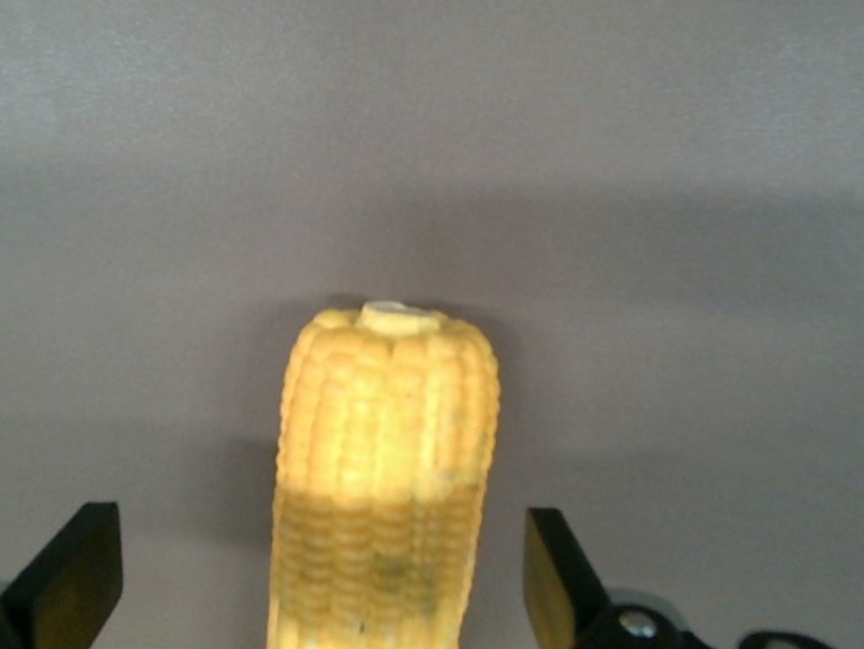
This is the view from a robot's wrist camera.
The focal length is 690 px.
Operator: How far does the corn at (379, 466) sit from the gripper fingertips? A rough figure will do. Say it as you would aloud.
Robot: one inch
